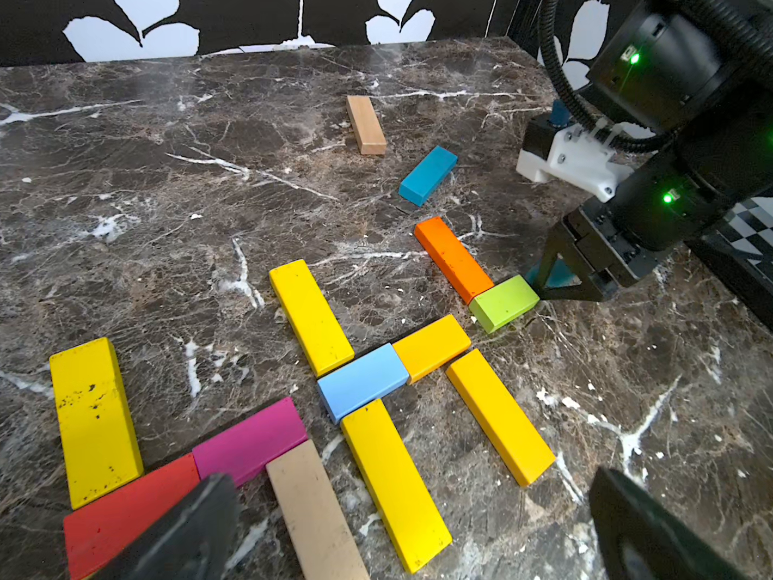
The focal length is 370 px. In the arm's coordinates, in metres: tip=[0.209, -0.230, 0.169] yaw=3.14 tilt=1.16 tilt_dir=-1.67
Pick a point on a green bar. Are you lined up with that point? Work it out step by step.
Green bar: at (509, 298)
Going straight down, the gripper lands at: (351, 544)
Offset right in the image ≈ 0.127 m
Offset up in the image ≈ 0.175 m
Image right, in the arm's axes = (cos(yaw), sin(yaw)) = (cos(3.14), sin(3.14)) = (-1.000, 0.002)
Image up, in the arm's axes = (-sin(yaw), cos(yaw)) = (-0.002, -1.000)
Move = offset right × image right + offset up × image up = 0.127 × (-1.000, 0.002) + 0.175 × (-0.002, -1.000) = (-0.127, -0.175) m
Goal = tip + move = (0.209, -0.230) + (-0.127, -0.175) = (0.082, -0.405) m
Distance to move = √((-0.127)² + (-0.175)²) = 0.216 m
Lined up (within 0.02 m)? 0.216 ≥ 0.02, so no
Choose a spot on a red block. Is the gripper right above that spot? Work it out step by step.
Red block: at (106, 525)
Going straight down, the gripper lands at: (351, 544)
Offset right in the image ≈ -0.125 m
Offset up in the image ≈ 0.006 m
Image right, in the arm's axes = (cos(yaw), sin(yaw)) = (cos(3.14), sin(3.14)) = (-1.000, 0.002)
Image up, in the arm's axes = (-sin(yaw), cos(yaw)) = (-0.002, -1.000)
Move = offset right × image right + offset up × image up = -0.125 × (-1.000, 0.002) + 0.006 × (-0.002, -1.000) = (0.125, -0.006) m
Goal = tip + move = (0.209, -0.230) + (0.125, -0.006) = (0.334, -0.236) m
Distance to move = √(0.125² + (-0.006)²) = 0.125 m
Lined up (within 0.02 m)? 0.125 ≥ 0.02, so no
